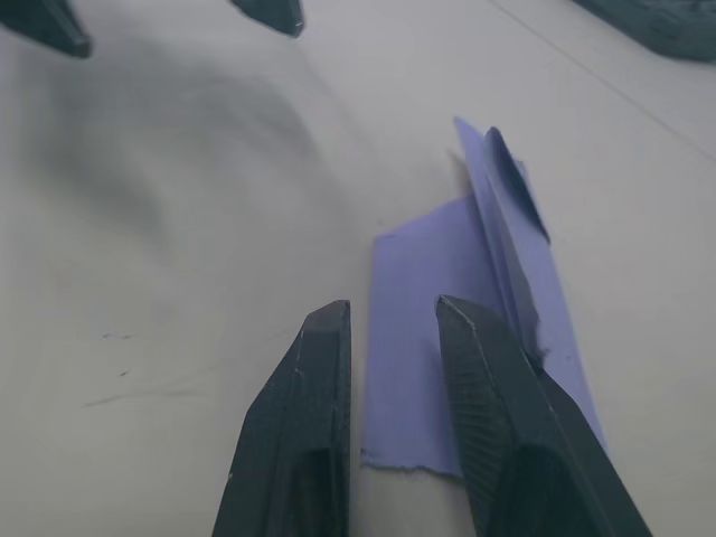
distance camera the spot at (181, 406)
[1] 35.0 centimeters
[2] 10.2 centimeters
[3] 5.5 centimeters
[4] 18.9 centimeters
[2] 10.2 centimeters
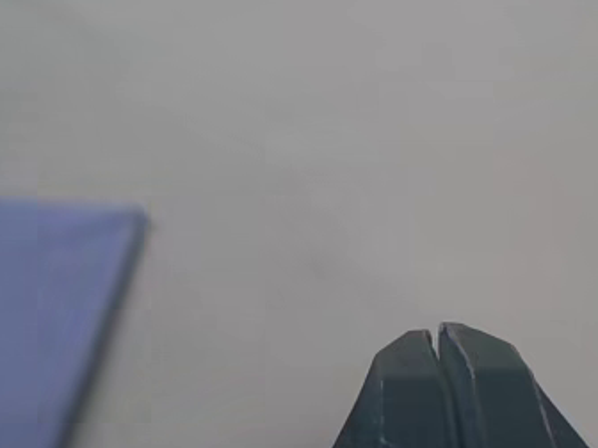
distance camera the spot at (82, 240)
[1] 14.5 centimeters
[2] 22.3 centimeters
[1] 14.5 centimeters
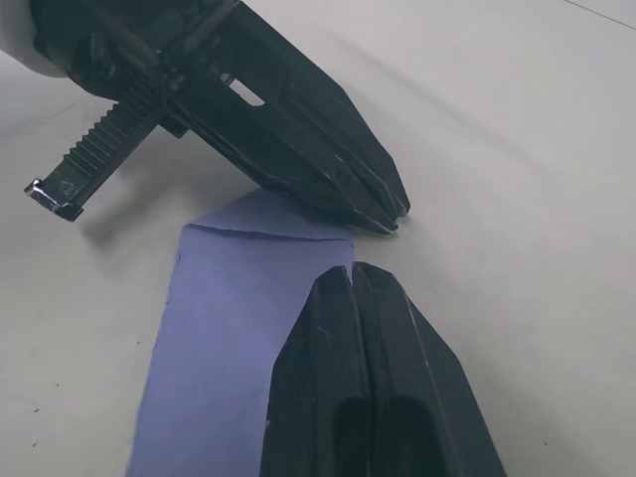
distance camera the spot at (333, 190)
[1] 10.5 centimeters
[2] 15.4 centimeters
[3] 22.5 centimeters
[1] 10.5 centimeters
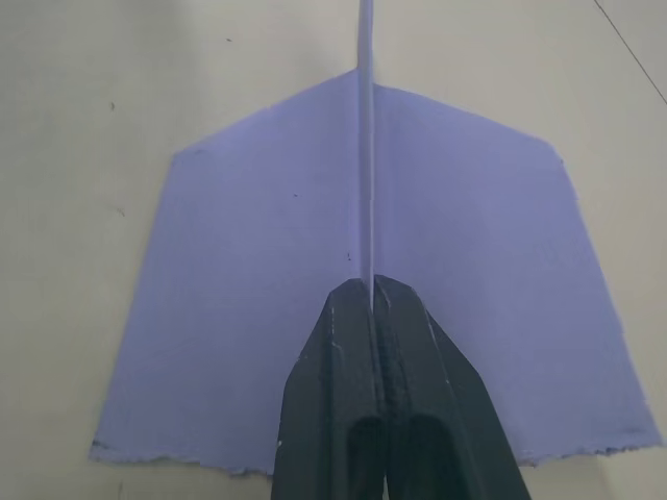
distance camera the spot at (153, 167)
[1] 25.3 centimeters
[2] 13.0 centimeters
[2] 13.0 centimeters
